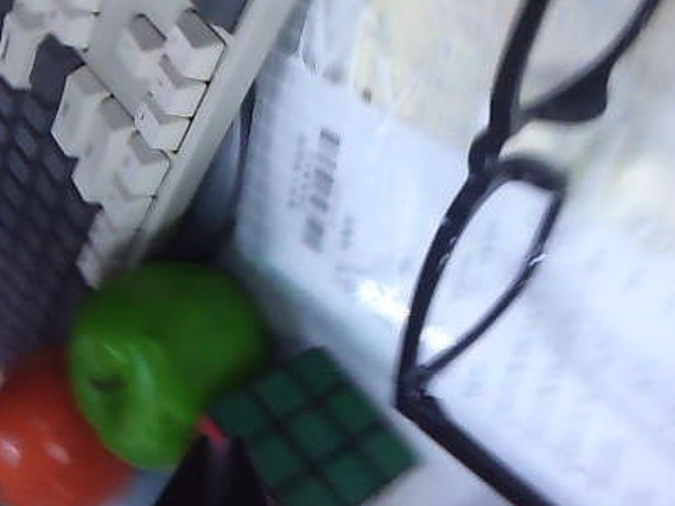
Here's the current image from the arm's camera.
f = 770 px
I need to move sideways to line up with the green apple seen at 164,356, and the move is 4.0 centimetres left.
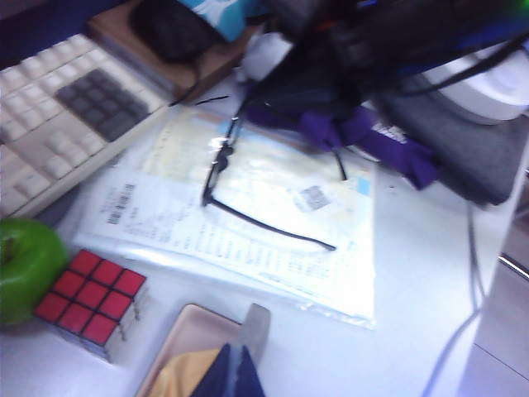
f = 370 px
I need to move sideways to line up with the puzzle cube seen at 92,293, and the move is 12.5 centimetres left.
